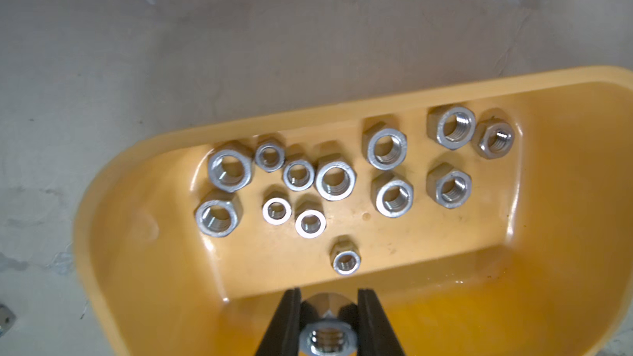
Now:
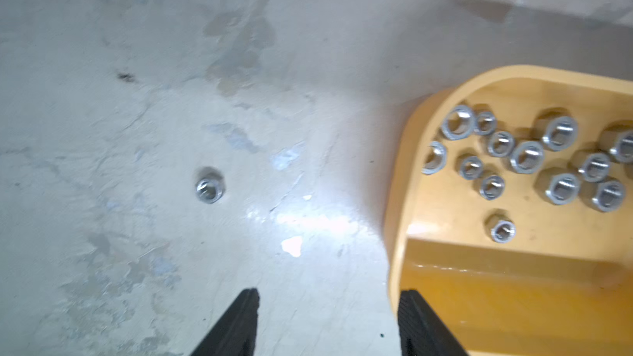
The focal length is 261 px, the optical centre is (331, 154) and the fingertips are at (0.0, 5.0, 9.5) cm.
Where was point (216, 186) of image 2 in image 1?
out of view
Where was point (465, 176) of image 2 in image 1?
[275, 220]
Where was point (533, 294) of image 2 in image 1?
[410, 310]
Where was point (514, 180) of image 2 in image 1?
[338, 204]
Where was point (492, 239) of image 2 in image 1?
[337, 272]
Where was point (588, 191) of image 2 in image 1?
[431, 189]
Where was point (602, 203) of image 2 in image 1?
[445, 199]
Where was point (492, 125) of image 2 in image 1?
[280, 156]
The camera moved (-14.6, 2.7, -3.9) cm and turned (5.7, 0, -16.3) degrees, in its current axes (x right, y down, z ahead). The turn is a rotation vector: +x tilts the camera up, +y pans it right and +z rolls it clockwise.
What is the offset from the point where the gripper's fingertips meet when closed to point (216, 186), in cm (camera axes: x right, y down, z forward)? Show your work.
Same point in image 1: out of view, so can't triangulate
Depth: about 19.3 cm
Right of the camera: about -8.5 cm
Down from the camera: about 2.2 cm
Offset = (right, down, depth) - fingertips = (-8.5, 2.2, 19.3) - (0.0, 5.0, 9.5) = (-8.5, -2.8, 9.8) cm
Between the fingers? no
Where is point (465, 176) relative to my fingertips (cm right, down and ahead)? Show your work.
Same point in image 1: (275, 220)
Lens distortion: small
Corrected for the turn = (275, 220) rotated by (-5.7, 0, 16.3) degrees = (253, 229)
Parallax in x = 253 - 465 = -212 px
Pixels from centre = 253 - 331 = -78 px
Depth = (focal length * move right - pixels from centre * move ahead) / parallax = (261 * (-14.6) - (-78) * (-3.9)) / (-212) = (-3810.6 - 304.2) / (-212) = -4114.8 / (-212) = 19.4 cm
Right of the camera = (x - centre x) * depth / focal length = (465 - 331) * 19.4 / 261 = 10.0 cm
Down from the camera = (y - centre y) * depth / focal length = (176 - 154) * 19.4 / 261 = 1.6 cm
Offset = (right, down, depth) - fingertips = (10.0, 1.6, 19.4) - (0.0, 5.0, 9.5) = (10.0, -3.4, 9.9) cm
Between the fingers? no
